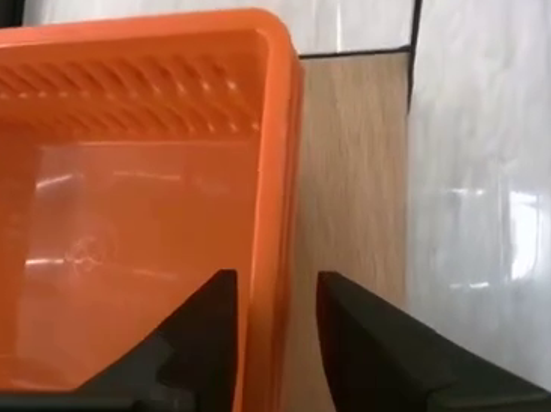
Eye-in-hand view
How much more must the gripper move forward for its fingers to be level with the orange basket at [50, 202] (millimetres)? 69
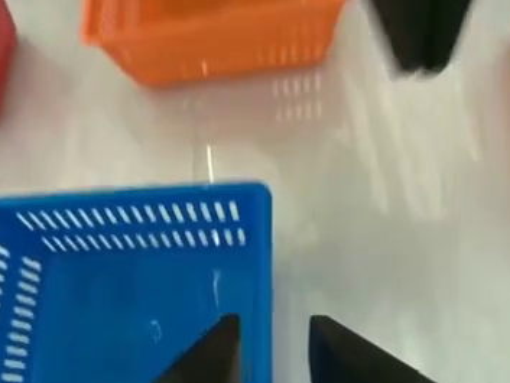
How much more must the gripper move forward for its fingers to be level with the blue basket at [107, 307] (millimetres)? 136
